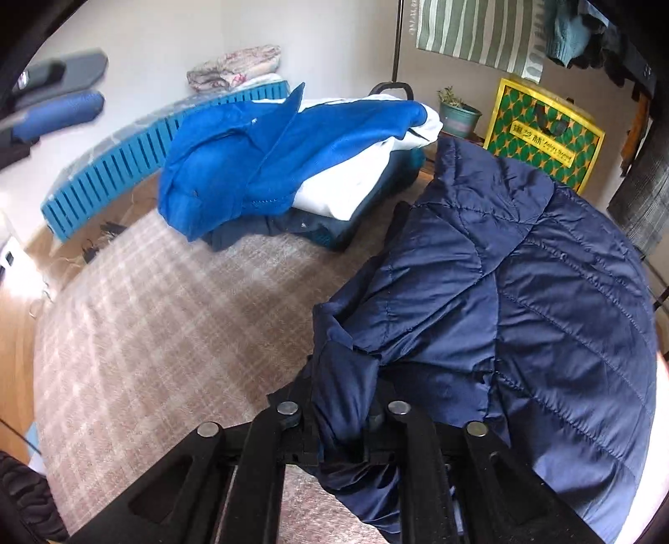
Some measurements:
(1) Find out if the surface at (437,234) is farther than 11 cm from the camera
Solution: Yes.
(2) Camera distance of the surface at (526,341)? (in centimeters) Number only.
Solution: 13.3
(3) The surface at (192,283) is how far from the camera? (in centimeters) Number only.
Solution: 23.7
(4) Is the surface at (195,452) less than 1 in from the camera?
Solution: No.
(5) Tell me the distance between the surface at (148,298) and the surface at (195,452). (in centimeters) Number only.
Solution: 24.8
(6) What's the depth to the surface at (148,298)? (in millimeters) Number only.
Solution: 229
